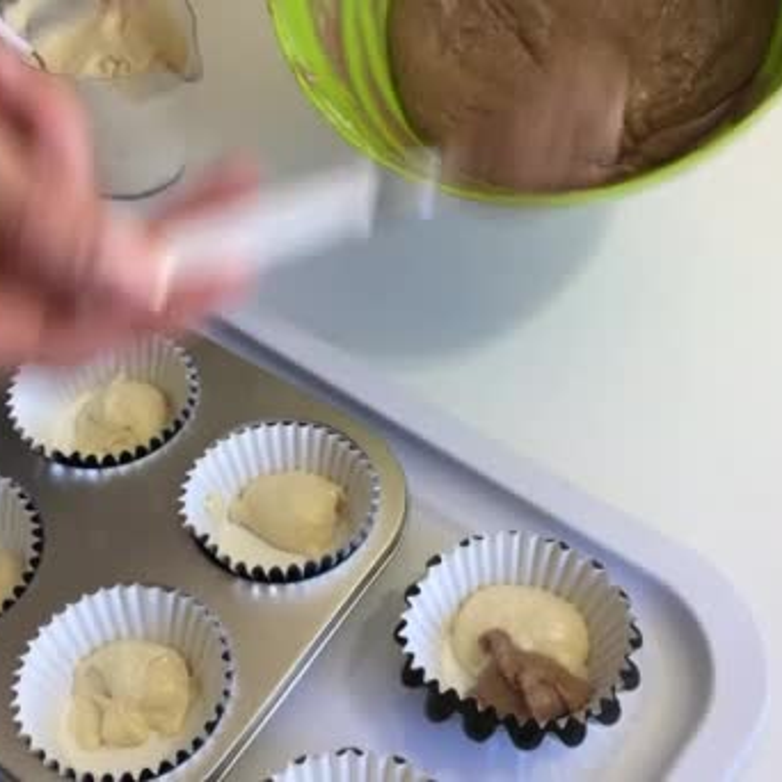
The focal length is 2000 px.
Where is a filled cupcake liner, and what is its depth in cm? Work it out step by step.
Position in the image: (517, 572)
Edge pixels: (405, 611), (639, 648)
Apparent span = √((639 - 405)² + (648 - 611)²) = 237 px
True span ≈ 7.1 cm
Distance from the camera = focal length × true span / apparent span = 2000 × 7.1 / 237 = 59.9 cm
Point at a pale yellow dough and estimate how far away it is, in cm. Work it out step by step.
Position in the image: (522, 627)
Edge pixels: (453, 620), (586, 634)
Apparent span = √((586 - 453)² + (634 - 620)²) = 134 px
True span ≈ 4.0 cm
Distance from the camera = focal length × true span / apparent span = 2000 × 4.0 / 134 = 59.7 cm
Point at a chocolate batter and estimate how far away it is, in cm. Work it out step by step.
Position in the image: (527, 682)
Edge pixels: (488, 664), (586, 705)
Apparent span = √((586 - 488)² + (705 - 664)²) = 106 px
True span ≈ 3.1 cm
Distance from the camera = focal length × true span / apparent span = 2000 × 3.1 / 106 = 58.5 cm
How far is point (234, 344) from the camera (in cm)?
68.6
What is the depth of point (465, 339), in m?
0.680
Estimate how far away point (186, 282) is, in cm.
49.1
